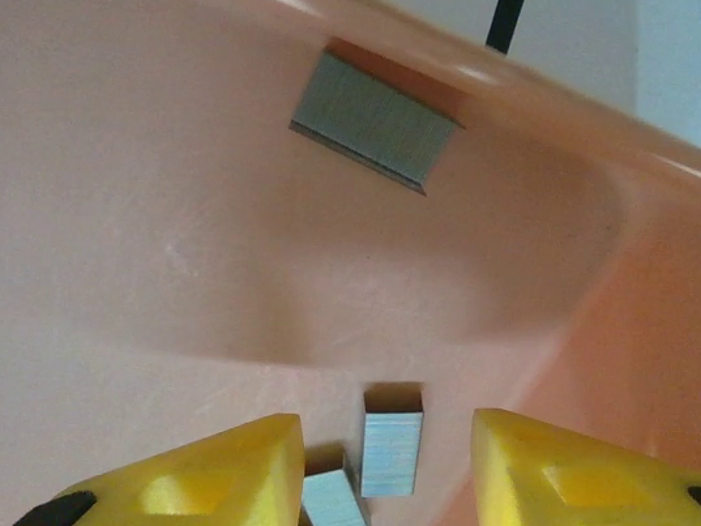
Q: Distance of the spot at pixel [375, 129] from the lens in mm? A rough figure will do. Leave out the unit.
A: 86
Q: Give me the range from the camera to the spot at [35, 265]. In mm, please. A rough figure will do. Leave out the unit.
A: 104
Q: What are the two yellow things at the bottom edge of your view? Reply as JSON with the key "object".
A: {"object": "gripper fingers"}
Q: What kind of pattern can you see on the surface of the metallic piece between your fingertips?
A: It has fine parallel lines running across it.
Q: What's the distance to the short strip at pixel [390, 453] from the camera position in mm? A rough figure will do. Leave out the unit.
A: 121
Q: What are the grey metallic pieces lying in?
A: They are lying in an orange-pink tray or bin.
